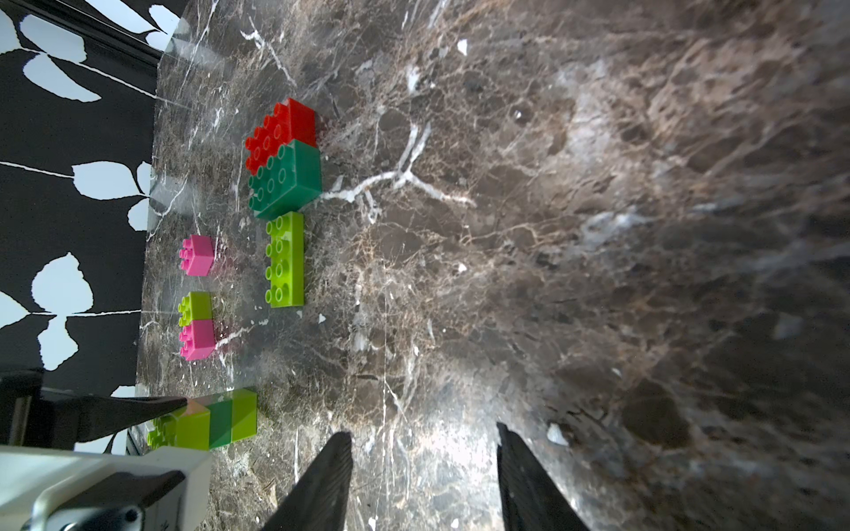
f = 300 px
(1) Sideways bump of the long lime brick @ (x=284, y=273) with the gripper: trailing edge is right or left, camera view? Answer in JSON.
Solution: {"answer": "right"}
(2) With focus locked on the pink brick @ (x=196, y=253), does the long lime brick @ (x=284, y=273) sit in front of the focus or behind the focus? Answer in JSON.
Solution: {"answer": "in front of the focus"}
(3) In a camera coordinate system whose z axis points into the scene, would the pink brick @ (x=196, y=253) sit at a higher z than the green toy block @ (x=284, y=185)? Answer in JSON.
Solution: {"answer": "yes"}
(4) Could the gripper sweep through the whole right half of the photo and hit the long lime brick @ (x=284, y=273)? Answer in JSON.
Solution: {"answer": "no"}
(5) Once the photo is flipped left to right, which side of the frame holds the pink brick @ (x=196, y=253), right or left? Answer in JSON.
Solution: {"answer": "right"}
